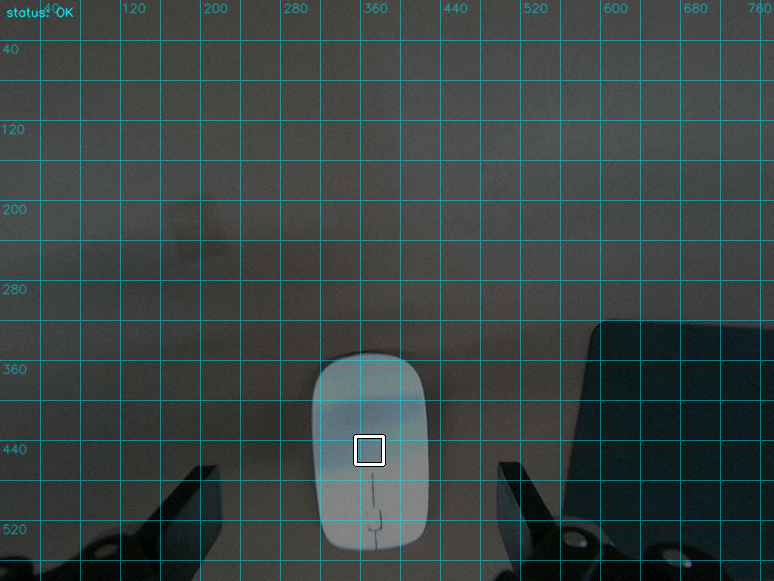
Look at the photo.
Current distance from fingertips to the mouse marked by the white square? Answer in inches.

roughly 3.0 inches

